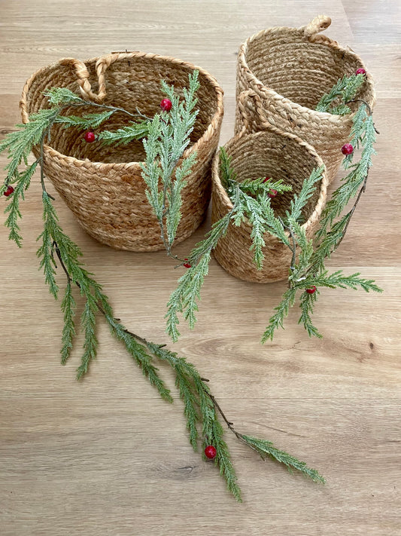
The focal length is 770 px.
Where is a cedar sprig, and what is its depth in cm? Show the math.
Pixel: (145, 356)
Endpoints: (41, 236), (308, 476)
Size in the image = √((308 − 41)² + (476 − 236)²) = 359 px
True size ≈ 51.2 cm
Depth = focal length × true size ÷ size in the image = 770 × 51.2 ÷ 359 = 109.8 cm
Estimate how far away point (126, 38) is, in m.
1.575
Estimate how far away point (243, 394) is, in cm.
109.9
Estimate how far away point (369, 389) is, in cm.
111.0
